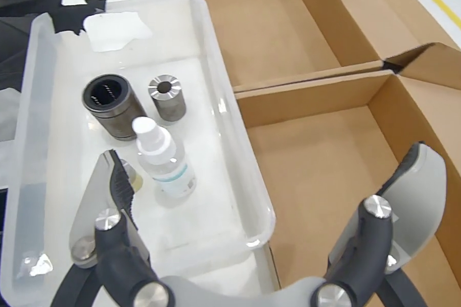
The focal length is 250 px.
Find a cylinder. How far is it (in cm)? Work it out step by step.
Position in the image: (104, 89)
Endpoints: (99, 122), (133, 91)
Size in pixels = sqrt((133 - 99)^2 + (122 - 91)^2) = 46 px
Real size: about 5.0 cm
Depth = focal length * real size / size in pixels = 250 * 5.0 / 46 = 27.2 cm
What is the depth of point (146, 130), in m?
0.17
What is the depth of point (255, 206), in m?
0.20
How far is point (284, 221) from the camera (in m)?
0.28
